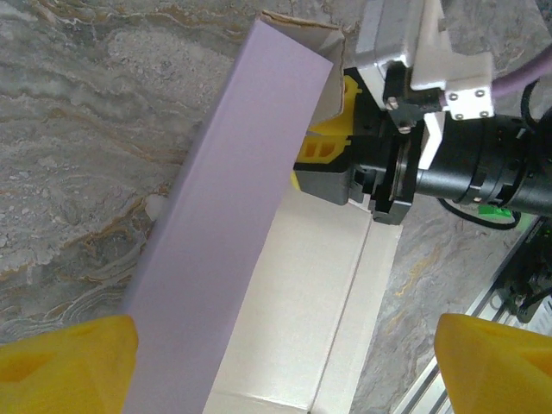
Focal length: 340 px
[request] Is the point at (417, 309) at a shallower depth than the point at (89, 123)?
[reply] no
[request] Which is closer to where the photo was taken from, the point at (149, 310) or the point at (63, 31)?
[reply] the point at (149, 310)
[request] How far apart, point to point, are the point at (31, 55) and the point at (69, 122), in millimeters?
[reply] 49 millimetres
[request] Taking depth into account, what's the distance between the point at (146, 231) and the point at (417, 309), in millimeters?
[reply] 277 millimetres
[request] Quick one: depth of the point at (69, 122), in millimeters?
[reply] 232 millimetres
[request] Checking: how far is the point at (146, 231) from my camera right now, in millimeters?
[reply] 249 millimetres
